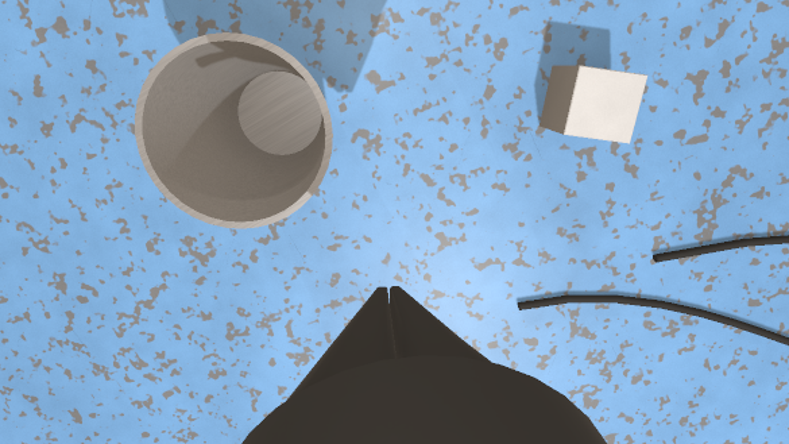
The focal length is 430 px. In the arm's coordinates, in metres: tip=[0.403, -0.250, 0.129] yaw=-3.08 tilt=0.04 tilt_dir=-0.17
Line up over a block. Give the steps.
Block: at (592, 103)
Going straight down, the gripper lands at: (383, 207)
Offset right in the image ≈ 0.107 m
Offset up in the image ≈ 0.067 m
Image right, in the arm's axes = (cos(yaw), sin(yaw)) = (cos(-3.08), sin(-3.08)) = (-0.998, -0.062)
Image up, in the arm's axes = (-sin(yaw), cos(yaw)) = (0.062, -0.998)
Move = offset right × image right + offset up × image up = 0.107 × (-0.998, -0.062) + 0.067 × (0.062, -0.998) = (-0.103, -0.074) m
Target = tip + move = (0.403, -0.250) + (-0.103, -0.074) = (0.300, -0.324) m
Length of the move = √((-0.103)² + (-0.074)²) = 0.127 m
Lined up before the move (within 0.02 m)? 0.127 ≥ 0.02, so no
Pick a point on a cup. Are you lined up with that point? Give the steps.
Cup: at (234, 130)
Going straight down, the gripper lands at: (383, 207)
Offset right in the image ≈ -0.086 m
Offset up in the image ≈ 0.051 m
Image right, in the arm's axes = (cos(yaw), sin(yaw)) = (cos(-3.08), sin(-3.08)) = (-0.998, -0.062)
Image up, in the arm's axes = (-sin(yaw), cos(yaw)) = (0.062, -0.998)
Move = offset right × image right + offset up × image up = -0.086 × (-0.998, -0.062) + 0.051 × (0.062, -0.998) = (0.089, -0.046) m
Target = tip + move = (0.403, -0.250) + (0.089, -0.046) = (0.492, -0.296) m
Length of the move = √(0.089² + (-0.046)²) = 0.100 m
Lined up (within 0.02 m)? 0.100 ≥ 0.02, so no
